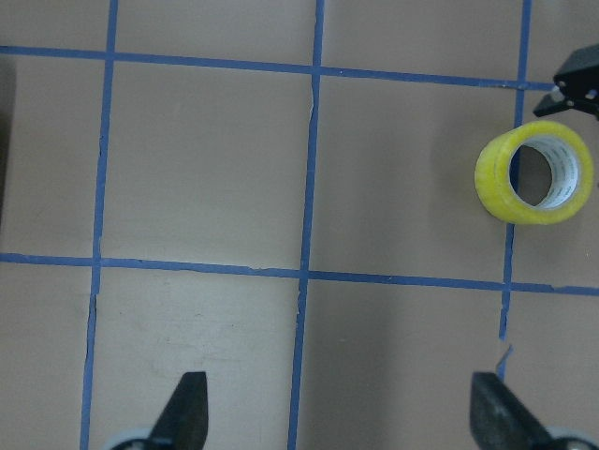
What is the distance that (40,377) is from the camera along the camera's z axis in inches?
19.61

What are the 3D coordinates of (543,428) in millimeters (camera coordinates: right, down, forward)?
(62, 52, 112)

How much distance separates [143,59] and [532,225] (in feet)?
1.626

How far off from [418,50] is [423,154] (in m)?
0.122

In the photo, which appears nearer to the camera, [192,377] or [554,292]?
[192,377]

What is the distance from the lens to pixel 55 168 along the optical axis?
19.61 inches

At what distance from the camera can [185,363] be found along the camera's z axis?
0.503 metres

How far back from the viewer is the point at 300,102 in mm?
506

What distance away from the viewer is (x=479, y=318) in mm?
514

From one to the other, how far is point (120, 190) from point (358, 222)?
0.279 metres

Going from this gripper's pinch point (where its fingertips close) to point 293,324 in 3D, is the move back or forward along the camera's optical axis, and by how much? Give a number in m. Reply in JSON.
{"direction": "forward", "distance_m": 0.347}

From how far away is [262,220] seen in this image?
0.506 meters

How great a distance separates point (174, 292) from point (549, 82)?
50.9cm

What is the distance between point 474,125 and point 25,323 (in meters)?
0.570

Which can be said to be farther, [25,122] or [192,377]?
[25,122]

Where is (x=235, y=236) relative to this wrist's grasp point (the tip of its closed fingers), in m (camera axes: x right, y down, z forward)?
(-0.090, -0.046, 0.344)

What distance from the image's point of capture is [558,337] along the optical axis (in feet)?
1.695

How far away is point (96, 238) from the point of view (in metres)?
0.500

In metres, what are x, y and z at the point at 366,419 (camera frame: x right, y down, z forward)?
(0.076, 0.226, 0.509)

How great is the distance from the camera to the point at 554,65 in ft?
1.694

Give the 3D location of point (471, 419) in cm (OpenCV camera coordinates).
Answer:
(5.7, 6.5, 14.7)

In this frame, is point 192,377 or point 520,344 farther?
point 520,344

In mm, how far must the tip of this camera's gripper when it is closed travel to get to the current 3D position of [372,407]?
388

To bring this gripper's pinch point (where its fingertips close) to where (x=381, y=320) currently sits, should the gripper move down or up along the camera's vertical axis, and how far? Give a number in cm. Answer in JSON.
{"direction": "down", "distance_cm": 5.2}

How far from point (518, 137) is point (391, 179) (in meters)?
0.141
